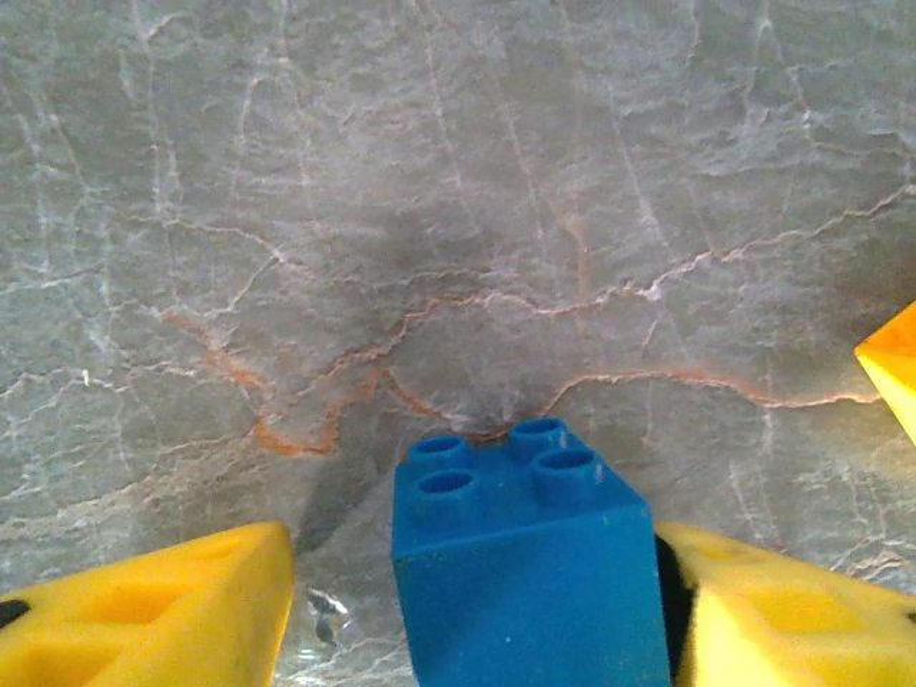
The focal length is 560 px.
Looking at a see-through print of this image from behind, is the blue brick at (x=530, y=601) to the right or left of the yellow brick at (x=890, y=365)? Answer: right
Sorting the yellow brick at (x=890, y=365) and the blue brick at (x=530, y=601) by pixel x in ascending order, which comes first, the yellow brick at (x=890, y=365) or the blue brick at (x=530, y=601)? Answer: the blue brick
